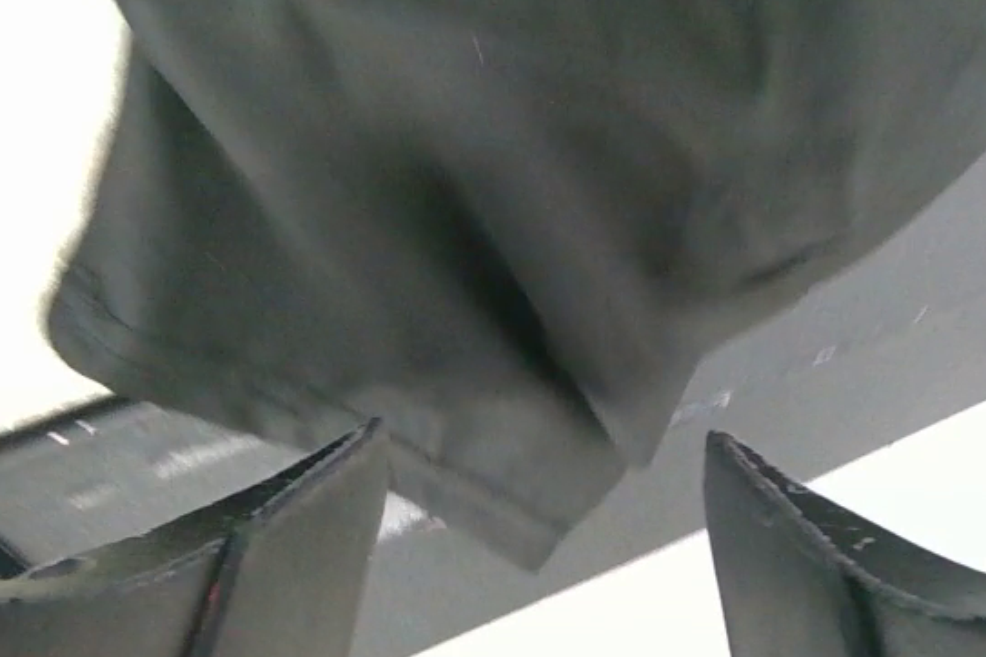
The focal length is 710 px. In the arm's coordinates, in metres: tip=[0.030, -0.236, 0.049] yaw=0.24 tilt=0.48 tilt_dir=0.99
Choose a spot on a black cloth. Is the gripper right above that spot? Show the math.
Black cloth: at (456, 180)
Going straight down, the gripper lands at: (496, 351)
Gap right in the picture ~ -0.006 m
Gap up in the picture ~ 0.045 m
Picture right, in the arm's axes = (cos(yaw), sin(yaw)) = (cos(0.24), sin(0.24)) = (0.971, 0.238)
Picture up, in the arm's axes = (-sin(yaw), cos(yaw)) = (-0.238, 0.971)
Move = gap right * picture right + gap up * picture up = -0.006 * (0.971, 0.238) + 0.045 * (-0.238, 0.971) = (-0.017, 0.042) m
Target = tip + move = (0.030, -0.236) + (-0.017, 0.042) = (0.013, -0.194) m
Distance to move = sqrt((-0.017)**2 + 0.042**2) = 0.045 m
Lined up (within 0.02 m)? 0.045 >= 0.02, so no
